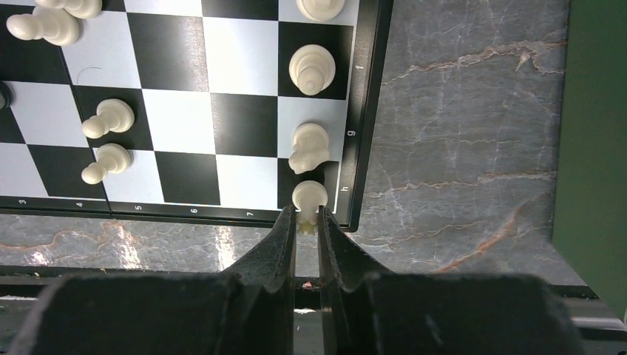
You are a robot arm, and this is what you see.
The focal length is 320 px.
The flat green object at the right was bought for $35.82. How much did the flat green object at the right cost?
The flat green object at the right cost $35.82.
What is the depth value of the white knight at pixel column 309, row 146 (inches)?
5.5 inches
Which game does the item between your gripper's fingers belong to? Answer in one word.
Chess
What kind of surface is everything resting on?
A grey marble-patterned surface
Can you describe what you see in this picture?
I see my black gripper at the corner of a black-and-white chessboard with several white chess pieces on it, all on a grey marbled surface with a green object at the right.
